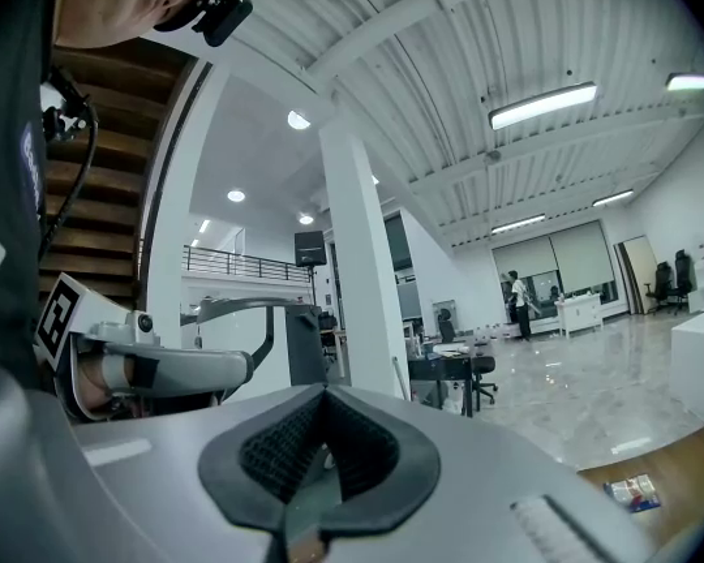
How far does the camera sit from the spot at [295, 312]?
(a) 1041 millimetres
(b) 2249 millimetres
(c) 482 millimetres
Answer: (a)
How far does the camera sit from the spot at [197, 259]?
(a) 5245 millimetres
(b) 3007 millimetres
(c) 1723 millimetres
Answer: (a)
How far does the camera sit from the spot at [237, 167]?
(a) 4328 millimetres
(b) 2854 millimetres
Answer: (a)
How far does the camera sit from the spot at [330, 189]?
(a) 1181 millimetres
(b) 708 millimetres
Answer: (a)
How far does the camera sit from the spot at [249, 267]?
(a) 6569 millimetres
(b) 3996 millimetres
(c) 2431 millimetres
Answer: (a)
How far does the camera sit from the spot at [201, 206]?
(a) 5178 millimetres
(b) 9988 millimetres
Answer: (a)
